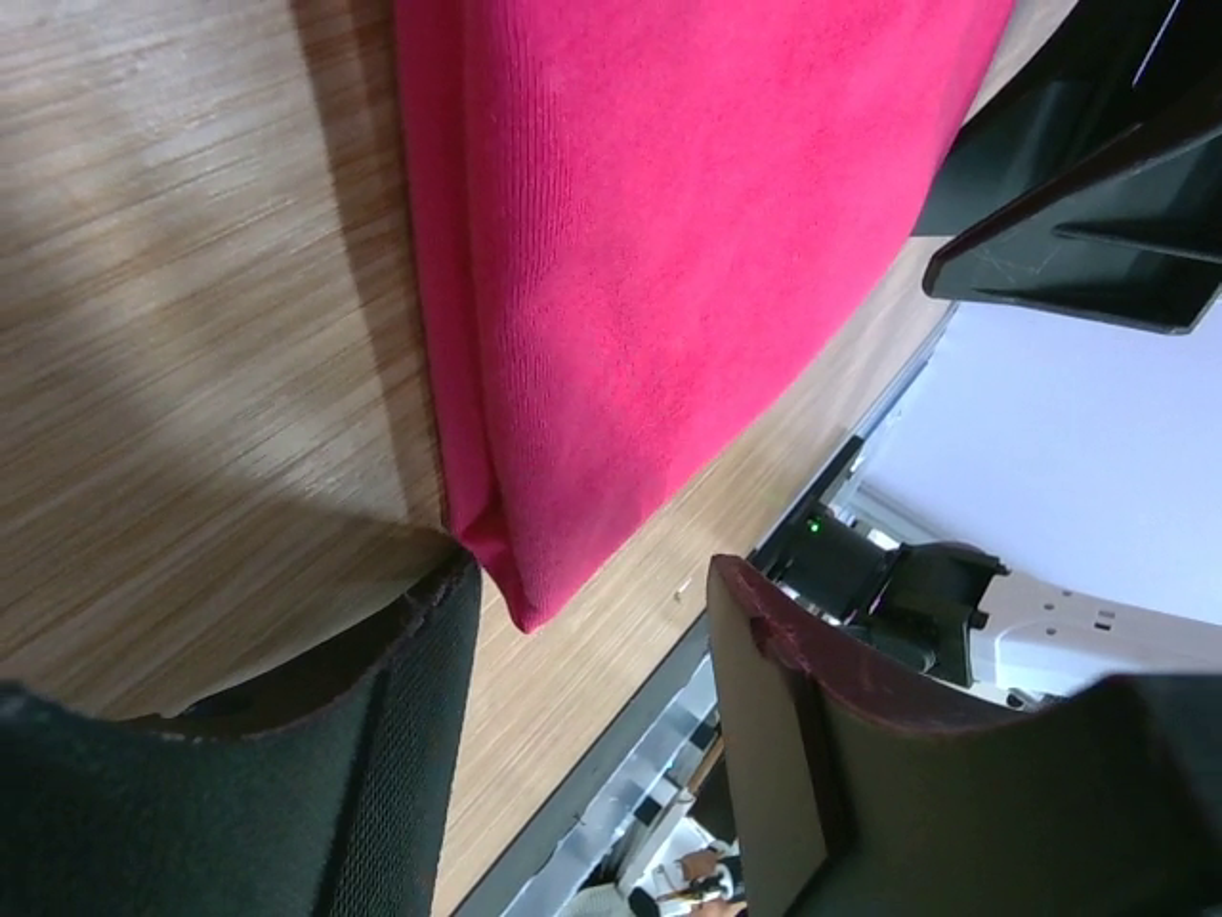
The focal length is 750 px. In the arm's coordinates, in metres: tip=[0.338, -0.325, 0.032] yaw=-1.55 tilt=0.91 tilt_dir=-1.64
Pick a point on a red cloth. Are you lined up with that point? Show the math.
Red cloth: pixel (663, 190)
Going straight down, the gripper lands at: (587, 549)
Gap right in the picture ~ 0.020 m
Gap up in the picture ~ 0.071 m
Picture right, in the arm's axes = (cos(yaw), sin(yaw)) = (cos(-1.55), sin(-1.55)) = (0.021, -1.000)
Picture up, in the arm's axes = (-sin(yaw), cos(yaw)) = (1.000, 0.021)
Move = gap right * picture right + gap up * picture up = 0.020 * (0.021, -1.000) + 0.071 * (1.000, 0.021) = (0.071, -0.019) m
New position = tip + move = (0.338, -0.325) + (0.071, -0.019) = (0.409, -0.344) m
Distance to move = sqrt(0.071**2 + (-0.019)**2) = 0.073 m
Lined up (within 0.02 m)? 0.073 >= 0.02, so no
